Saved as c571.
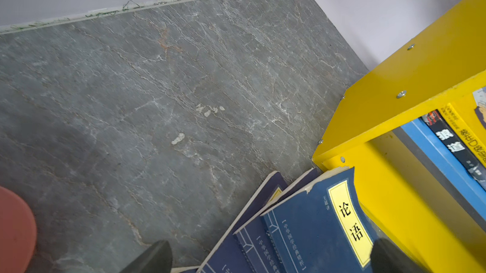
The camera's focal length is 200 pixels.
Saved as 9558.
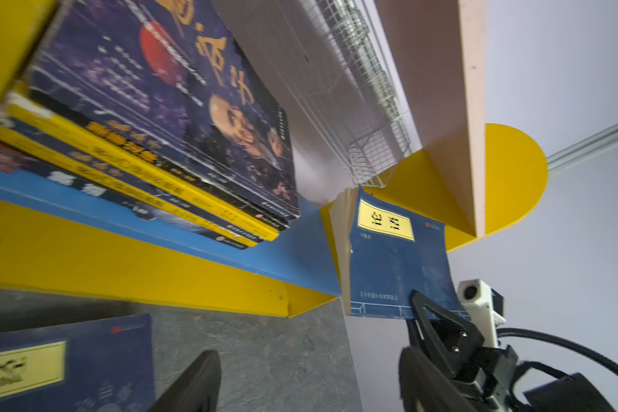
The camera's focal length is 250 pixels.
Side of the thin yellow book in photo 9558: left.
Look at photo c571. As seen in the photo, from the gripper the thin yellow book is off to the right.
